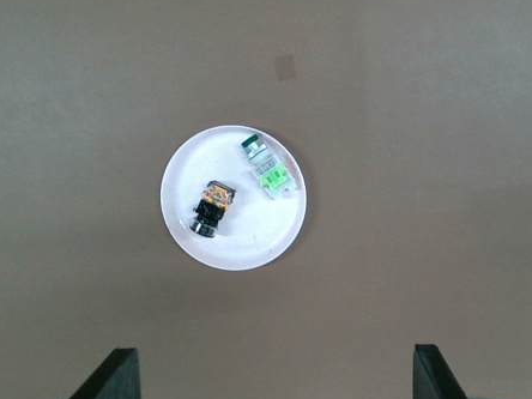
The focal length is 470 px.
Relative to the gripper, the plate @ (258, 229) is on the left.
From the viewpoint of this photo, the plate @ (258, 229) is 603 mm away.
